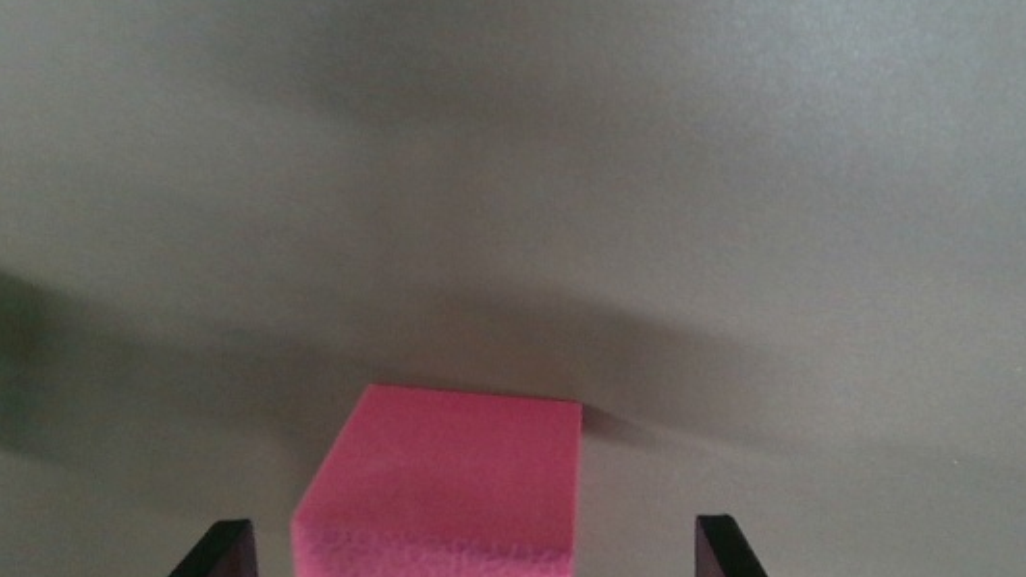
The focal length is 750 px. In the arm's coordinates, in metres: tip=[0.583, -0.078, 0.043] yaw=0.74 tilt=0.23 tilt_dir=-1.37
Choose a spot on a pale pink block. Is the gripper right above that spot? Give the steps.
Pale pink block: at (434, 518)
Where the gripper would land: (477, 527)
Offset right in the image ≈ -0.009 m
Offset up in the image ≈ 0.005 m
Image right, in the arm's axes = (cos(yaw), sin(yaw)) = (cos(0.74), sin(0.74)) = (0.738, 0.674)
Image up, in the arm's axes = (-sin(yaw), cos(yaw)) = (-0.674, 0.738)
Move = offset right × image right + offset up × image up = -0.009 × (0.738, 0.674) + 0.005 × (-0.674, 0.738) = (-0.010, -0.002) m
Target = tip + move = (0.583, -0.078) + (-0.010, -0.002) = (0.573, -0.080) m
Length of the move = √((-0.010)² + (-0.002)²) = 0.010 m
Lined up (within 0.02 m)? 0.010 < 0.02, so yes
